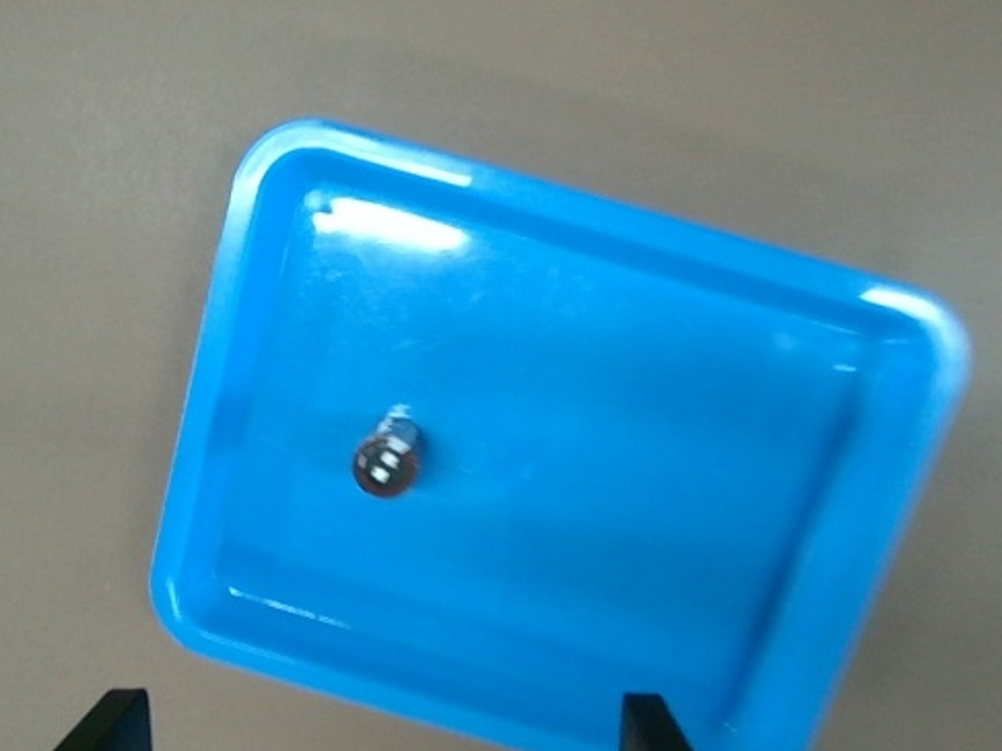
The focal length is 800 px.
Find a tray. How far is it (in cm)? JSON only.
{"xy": [842, 613], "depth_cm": 37.4}
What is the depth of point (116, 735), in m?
0.135
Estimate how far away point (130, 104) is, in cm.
37.5
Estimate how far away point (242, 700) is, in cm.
43.4
